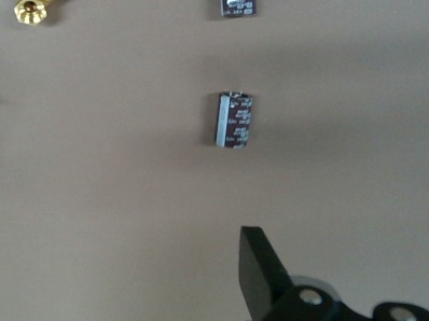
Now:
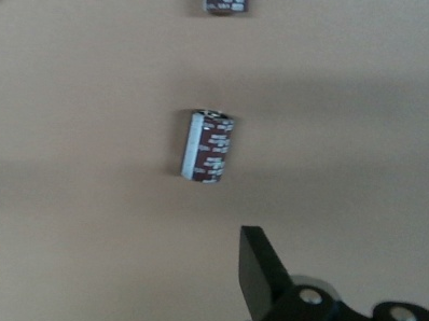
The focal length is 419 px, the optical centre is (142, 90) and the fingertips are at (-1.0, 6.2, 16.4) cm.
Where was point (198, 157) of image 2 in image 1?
[228, 129]
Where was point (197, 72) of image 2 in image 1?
[220, 63]
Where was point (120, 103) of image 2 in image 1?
[161, 94]
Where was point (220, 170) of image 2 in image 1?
[246, 137]
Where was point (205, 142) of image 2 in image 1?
[232, 117]
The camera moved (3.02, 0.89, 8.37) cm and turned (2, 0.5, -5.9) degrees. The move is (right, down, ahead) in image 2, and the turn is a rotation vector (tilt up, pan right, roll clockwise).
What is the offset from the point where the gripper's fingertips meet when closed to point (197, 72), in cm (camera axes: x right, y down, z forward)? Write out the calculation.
In image 1: (220, 63)
Lens distortion: small
With the camera's turn undone = (220, 63) rotated by (-2, -0.5, 5.9) degrees = (218, 86)
Disparity in x = 218 - 197 = 21 px
Pixels from centre = 218 - 142 = 76 px
Depth = (focal length * move right - pixels from centre * move ahead) / disparity = (419 * 3.02 - 76 * 8.37) / 21 = (1265.38 - 636.12) / 21 = 629.26 / 21 = 30.0 cm
Right of the camera = (x - centre x) * depth / focal length = (197 - 142) * 30.0 / 419 = 3.9 cm
Down from the camera = (y - centre y) * depth / focal length = (72 - 90) * 30.0 / 419 = -1.3 cm
From the fingertips = (right, down, depth) - fingertips = (3.9, -1.3, 30.0) - (-1.0, 6.2, 16.4) = (4.9, -7.5, 13.6) cm
Between the fingers? no
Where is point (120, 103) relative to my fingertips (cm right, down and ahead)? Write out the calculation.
In image 1: (161, 94)
Lens distortion: small
With the camera's turn undone = (161, 94) rotated by (-2, -0.5, 5.9) degrees = (156, 110)
Disparity in x = 156 - 120 = 36 px
Pixels from centre = 156 - 142 = 14 px
Depth = (focal length * move right - pixels from centre * move ahead) / disparity = (419 * 3.02 - 14 * 8.37) / 36 = (1265.38 - 117.18) / 36 = 1148.2 / 36 = 31.9 cm
Right of the camera = (x - centre x) * depth / focal length = (120 - 142) * 31.9 / 419 = -1.7 cm
Down from the camera = (y - centre y) * depth / focal length = (103 - 90) * 31.9 / 419 = 1.0 cm
From the fingertips = (right, down, depth) - fingertips = (-1.7, 1.0, 31.9) - (-1.0, 6.2, 16.4) = (-0.7, -5.2, 15.5) cm
Between the fingers? no
